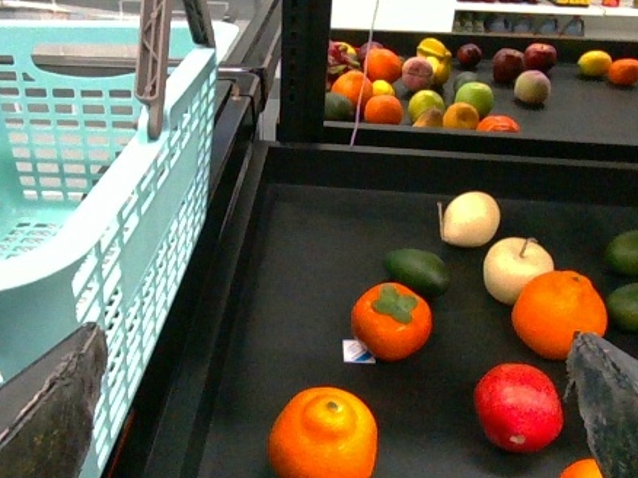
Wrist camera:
If I drew a straight line from the teal basket near (10, 191) to the spot at pixel (96, 226), how long would it be? In mm, please.
397 millimeters
Identify whichever of the teal basket near (10, 191) and the spot at pixel (69, 430) lies farther from the camera.
the teal basket near (10, 191)
Where along the depth axis is the spot at pixel (96, 226), counting from the camera? In mm, please.
221 millimeters
how far away is the spot at pixel (238, 273) from the spot at pixel (606, 48)
In mm, please.
1482 millimeters
Could you check which is nearer to the camera, the spot at pixel (606, 85) or the spot at pixel (80, 429)?
the spot at pixel (80, 429)
